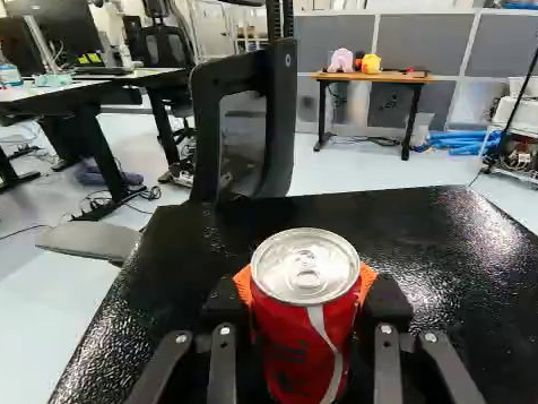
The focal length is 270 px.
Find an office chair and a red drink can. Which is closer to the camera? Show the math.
Office chair: at (259, 108), depth ≈ 53.9 cm
Red drink can: at (304, 349), depth ≈ 13.6 cm
Depths: 13.6 < 53.9
Closer: red drink can
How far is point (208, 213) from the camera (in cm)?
36.4
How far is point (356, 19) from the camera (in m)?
2.474
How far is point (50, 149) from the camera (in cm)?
282.0
